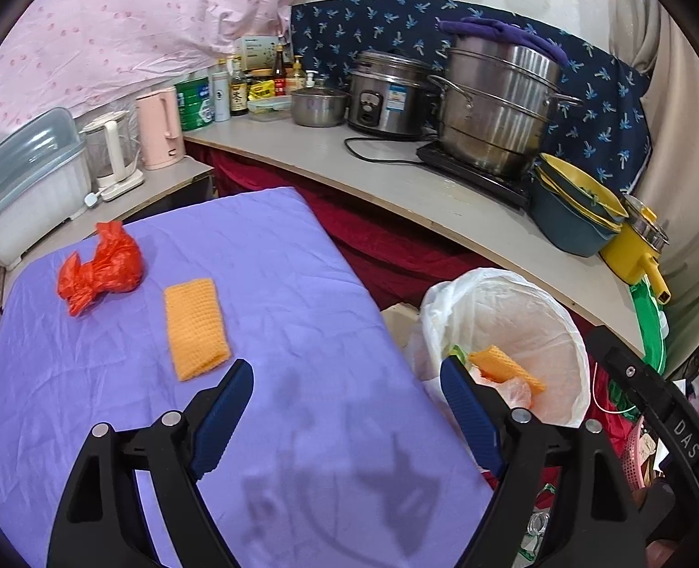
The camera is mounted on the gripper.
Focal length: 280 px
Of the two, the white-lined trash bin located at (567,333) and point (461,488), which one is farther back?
white-lined trash bin located at (567,333)
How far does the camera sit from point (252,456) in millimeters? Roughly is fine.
205
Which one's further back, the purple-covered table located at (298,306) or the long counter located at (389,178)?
long counter
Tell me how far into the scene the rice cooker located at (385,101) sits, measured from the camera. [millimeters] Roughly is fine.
642
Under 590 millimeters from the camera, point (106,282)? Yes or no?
yes
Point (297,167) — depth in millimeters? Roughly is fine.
538
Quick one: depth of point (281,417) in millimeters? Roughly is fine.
238
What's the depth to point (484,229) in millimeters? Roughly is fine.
445
